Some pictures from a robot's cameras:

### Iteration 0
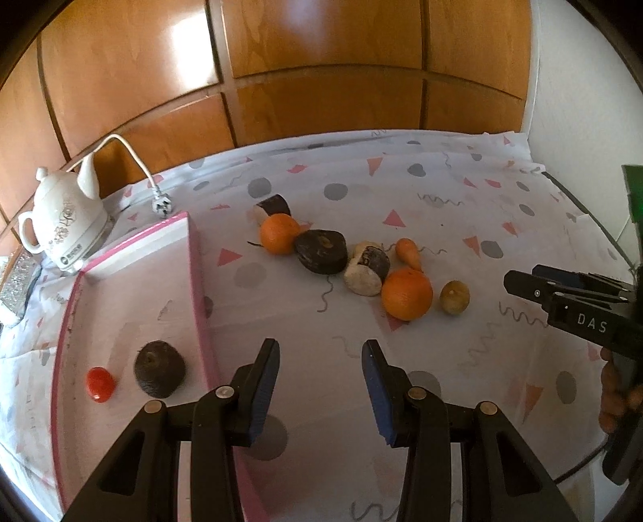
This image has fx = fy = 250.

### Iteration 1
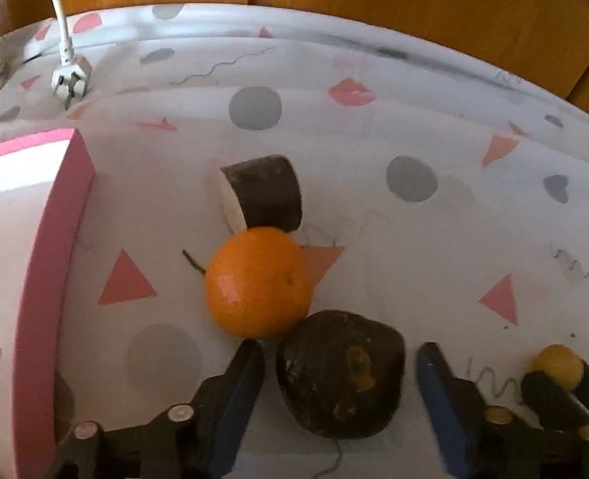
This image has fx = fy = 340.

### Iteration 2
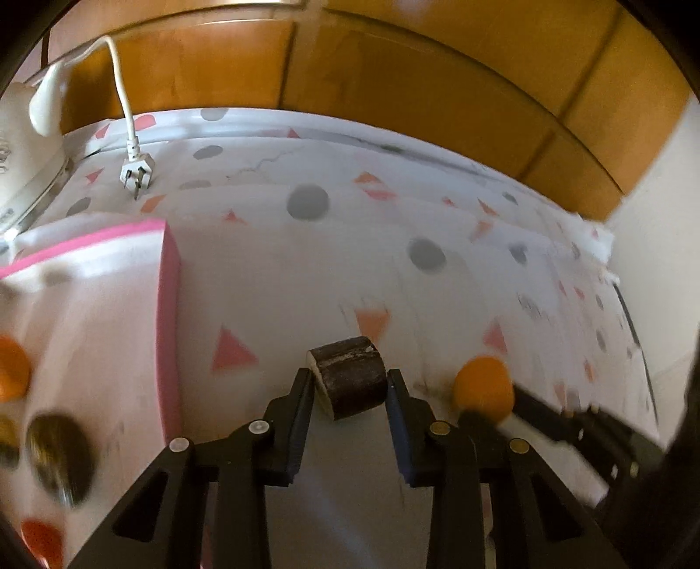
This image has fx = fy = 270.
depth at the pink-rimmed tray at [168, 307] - 0.11m
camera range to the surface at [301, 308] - 0.15m
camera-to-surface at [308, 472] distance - 0.11m
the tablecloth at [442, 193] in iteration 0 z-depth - 0.30m
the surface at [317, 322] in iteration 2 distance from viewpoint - 0.15m
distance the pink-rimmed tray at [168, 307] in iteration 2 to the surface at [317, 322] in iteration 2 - 0.08m
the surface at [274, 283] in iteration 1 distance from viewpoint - 0.11m
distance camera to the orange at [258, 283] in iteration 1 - 0.11m
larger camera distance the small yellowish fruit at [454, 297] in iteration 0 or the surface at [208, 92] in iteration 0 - The surface at [208, 92] in iteration 0
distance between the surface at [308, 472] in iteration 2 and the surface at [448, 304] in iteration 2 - 0.14m
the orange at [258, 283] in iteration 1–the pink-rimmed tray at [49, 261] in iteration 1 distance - 0.09m
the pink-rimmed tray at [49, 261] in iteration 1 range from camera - 0.11m
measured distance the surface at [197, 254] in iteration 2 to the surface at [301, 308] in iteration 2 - 0.08m
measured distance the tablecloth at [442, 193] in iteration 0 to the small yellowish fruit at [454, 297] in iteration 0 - 0.20m
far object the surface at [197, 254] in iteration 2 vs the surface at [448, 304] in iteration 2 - The surface at [448, 304] in iteration 2
